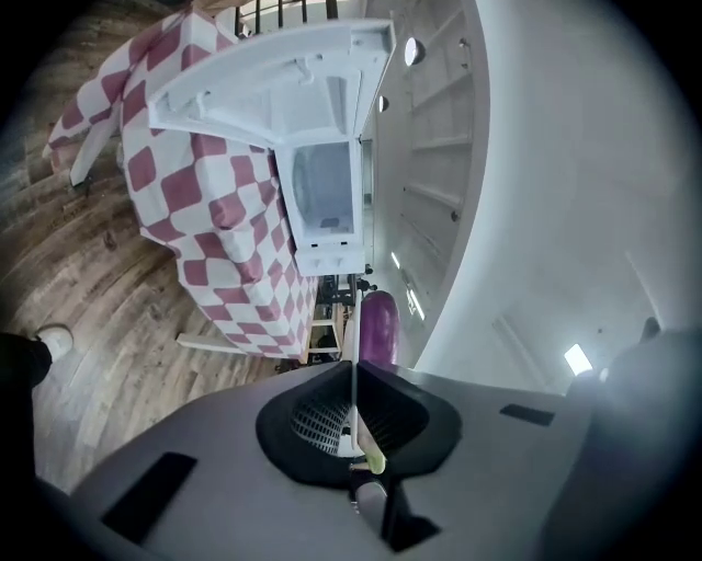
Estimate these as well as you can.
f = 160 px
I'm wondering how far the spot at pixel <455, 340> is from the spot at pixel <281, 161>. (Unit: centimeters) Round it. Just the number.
343
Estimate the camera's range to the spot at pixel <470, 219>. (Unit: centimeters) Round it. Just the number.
139
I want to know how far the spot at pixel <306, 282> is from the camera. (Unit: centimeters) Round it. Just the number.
74
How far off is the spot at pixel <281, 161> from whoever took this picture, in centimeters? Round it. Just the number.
40
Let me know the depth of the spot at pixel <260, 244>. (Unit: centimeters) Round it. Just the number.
35
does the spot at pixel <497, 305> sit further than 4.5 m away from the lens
nope
